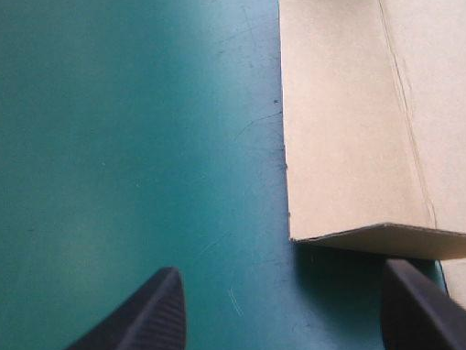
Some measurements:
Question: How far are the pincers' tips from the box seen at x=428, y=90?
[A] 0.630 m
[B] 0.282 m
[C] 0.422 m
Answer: B

